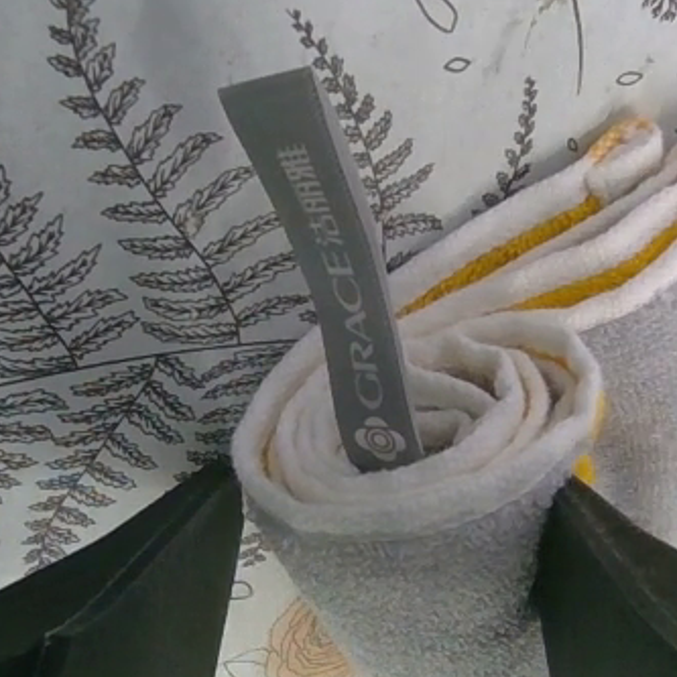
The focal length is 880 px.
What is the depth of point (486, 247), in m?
0.15
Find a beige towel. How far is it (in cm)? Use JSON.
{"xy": [425, 602], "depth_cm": 13.0}
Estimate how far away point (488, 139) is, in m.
0.14
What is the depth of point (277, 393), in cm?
13.7
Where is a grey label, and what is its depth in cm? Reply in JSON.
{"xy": [334, 257], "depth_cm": 12.1}
